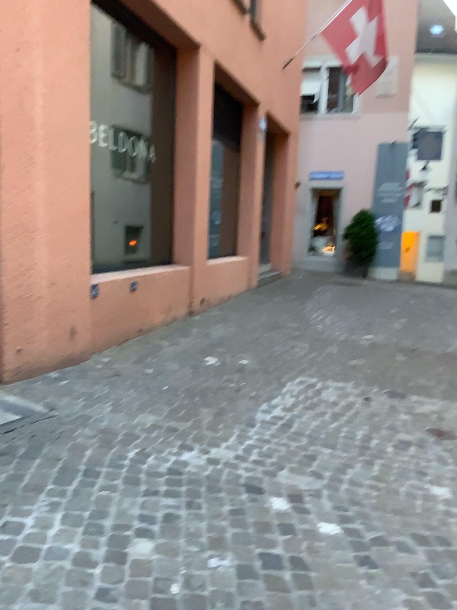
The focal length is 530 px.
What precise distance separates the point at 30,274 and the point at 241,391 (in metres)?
1.72

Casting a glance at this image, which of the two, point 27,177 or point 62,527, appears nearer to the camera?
point 62,527

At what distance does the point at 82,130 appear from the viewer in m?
3.92

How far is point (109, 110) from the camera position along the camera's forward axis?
4330mm

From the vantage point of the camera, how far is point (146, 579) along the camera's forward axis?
183cm

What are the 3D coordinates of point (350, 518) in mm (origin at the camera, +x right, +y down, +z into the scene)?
(554, 964, 2402)

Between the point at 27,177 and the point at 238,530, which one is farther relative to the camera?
the point at 27,177

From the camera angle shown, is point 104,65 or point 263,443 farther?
point 104,65

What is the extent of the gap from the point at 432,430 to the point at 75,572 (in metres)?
2.60

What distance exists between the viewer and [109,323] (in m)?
4.65

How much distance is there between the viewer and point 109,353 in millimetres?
4465

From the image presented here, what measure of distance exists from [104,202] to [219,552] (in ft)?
10.2

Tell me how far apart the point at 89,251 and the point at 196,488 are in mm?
2339

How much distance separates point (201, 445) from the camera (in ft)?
9.67

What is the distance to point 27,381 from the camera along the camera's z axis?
3.68 m

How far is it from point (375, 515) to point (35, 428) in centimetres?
182

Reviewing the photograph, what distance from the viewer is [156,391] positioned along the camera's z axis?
371cm

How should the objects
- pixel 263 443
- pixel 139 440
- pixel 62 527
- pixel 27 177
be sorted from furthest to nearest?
pixel 27 177 → pixel 263 443 → pixel 139 440 → pixel 62 527

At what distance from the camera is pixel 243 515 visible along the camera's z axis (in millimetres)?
2311

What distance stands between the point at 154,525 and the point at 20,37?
3.13 meters

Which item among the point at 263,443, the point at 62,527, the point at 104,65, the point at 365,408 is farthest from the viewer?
the point at 104,65

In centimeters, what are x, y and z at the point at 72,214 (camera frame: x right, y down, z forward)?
(-117, -68, 396)

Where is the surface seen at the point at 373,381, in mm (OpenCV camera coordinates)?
(1232, 648, 4504)
